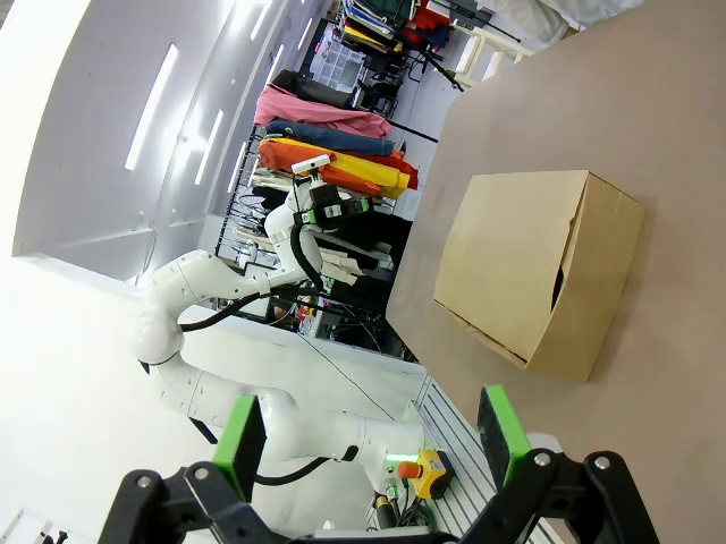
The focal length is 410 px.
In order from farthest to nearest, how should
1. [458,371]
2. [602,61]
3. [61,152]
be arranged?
[61,152]
[458,371]
[602,61]

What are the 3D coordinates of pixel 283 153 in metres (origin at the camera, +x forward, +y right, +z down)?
(1.878, -0.387, -0.603)

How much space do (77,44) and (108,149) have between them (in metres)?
0.959

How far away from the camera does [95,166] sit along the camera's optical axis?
2.411 metres

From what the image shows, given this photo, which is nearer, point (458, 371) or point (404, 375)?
point (458, 371)

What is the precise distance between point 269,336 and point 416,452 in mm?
1244

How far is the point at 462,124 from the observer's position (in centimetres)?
86.3

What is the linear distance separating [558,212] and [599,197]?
0.041m

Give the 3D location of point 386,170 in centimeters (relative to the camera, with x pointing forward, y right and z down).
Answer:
(192.8, 10.6, -52.5)

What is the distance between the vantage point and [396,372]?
2.138 metres

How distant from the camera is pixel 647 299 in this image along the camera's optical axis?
0.991ft

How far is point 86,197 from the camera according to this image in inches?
95.06

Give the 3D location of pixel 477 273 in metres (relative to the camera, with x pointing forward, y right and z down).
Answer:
(0.458, 0.129, -0.007)

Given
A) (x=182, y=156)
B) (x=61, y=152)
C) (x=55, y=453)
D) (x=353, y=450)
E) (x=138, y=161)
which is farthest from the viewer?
(x=182, y=156)

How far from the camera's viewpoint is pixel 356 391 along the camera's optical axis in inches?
77.63

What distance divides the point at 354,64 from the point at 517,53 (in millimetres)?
5185

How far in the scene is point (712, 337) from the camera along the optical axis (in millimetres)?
225

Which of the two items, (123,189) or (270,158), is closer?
(270,158)

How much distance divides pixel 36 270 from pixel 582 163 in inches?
87.59

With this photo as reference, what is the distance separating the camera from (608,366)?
32.8 cm

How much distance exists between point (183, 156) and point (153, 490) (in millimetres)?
4774

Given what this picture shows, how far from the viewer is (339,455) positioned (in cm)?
86.3
